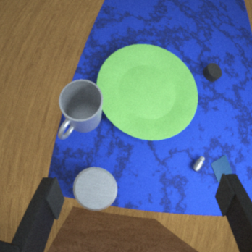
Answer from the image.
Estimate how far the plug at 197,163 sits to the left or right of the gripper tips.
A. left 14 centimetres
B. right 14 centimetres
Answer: B. right 14 centimetres
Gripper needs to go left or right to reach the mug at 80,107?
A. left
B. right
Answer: A. left
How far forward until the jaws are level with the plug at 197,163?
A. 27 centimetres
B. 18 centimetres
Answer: A. 27 centimetres
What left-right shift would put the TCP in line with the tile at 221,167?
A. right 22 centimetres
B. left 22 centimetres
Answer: A. right 22 centimetres
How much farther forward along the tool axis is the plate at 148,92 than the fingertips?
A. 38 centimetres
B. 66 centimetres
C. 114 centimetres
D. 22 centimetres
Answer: A. 38 centimetres
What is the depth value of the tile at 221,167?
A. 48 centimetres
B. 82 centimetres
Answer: A. 48 centimetres
